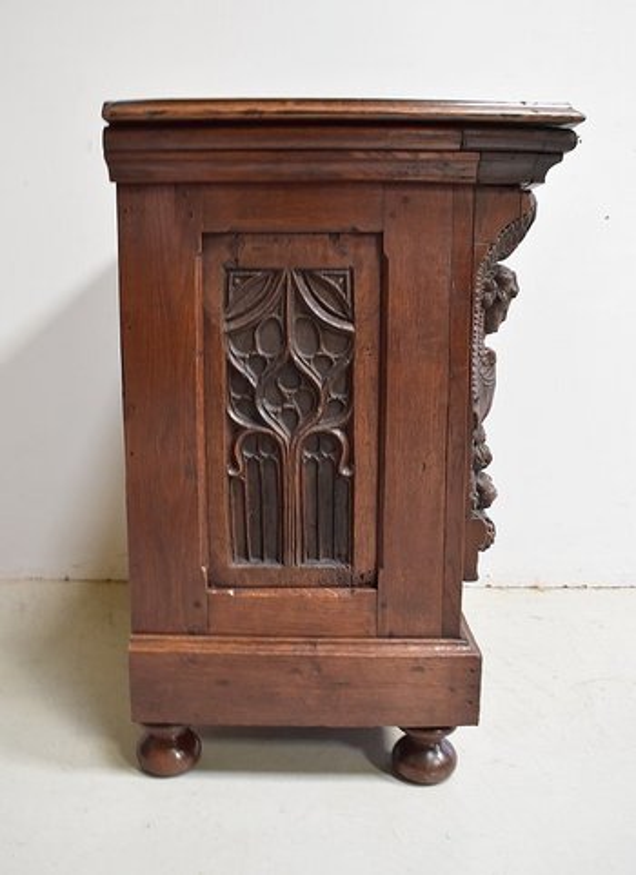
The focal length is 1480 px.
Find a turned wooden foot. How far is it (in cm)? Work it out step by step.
Position in the image: (424, 756)
Opposite edges: (393, 763), (453, 748)
Size in the image = sqrt((453 - 393)**2 + (763 - 748)**2) = 62 px
Real size ~ 8.1 cm
Depth = focal length * real size / size in the image = 1480 * 8.1 / 62 = 193.4 cm
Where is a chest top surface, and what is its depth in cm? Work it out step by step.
Position in the image: (344, 113)
Opposite edges: (104, 109), (584, 117)
Size in the image = sqrt((584 - 104)**2 + (117 - 109)**2) = 480 px
Real size ~ 56.8 cm
Depth = focal length * real size / size in the image = 1480 * 56.8 / 480 = 175.1 cm
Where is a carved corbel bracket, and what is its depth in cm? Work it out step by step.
Position in the image: (486, 373)
Opposite edges: (467, 580), (529, 195)
Size in the image = sqrt((529 - 467)**2 + (580 - 195)**2) = 390 px
Real size ~ 51.1 cm
Depth = focal length * real size / size in the image = 1480 * 51.1 / 390 = 193.9 cm
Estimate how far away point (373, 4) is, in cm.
250.4
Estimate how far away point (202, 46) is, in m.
2.515
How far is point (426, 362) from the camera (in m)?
1.851
